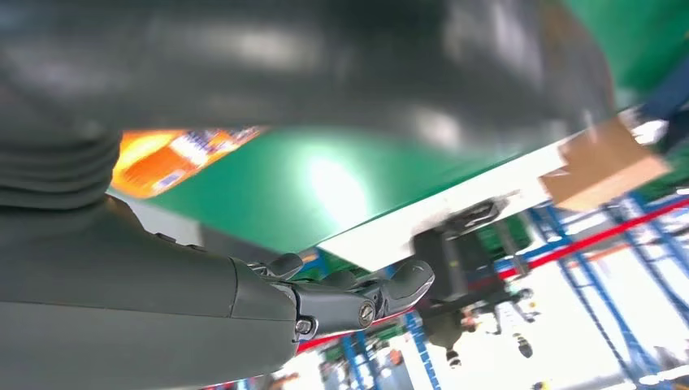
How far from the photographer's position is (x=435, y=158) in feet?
2.313

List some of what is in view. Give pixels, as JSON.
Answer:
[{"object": "cardboard box", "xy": [604, 166]}]
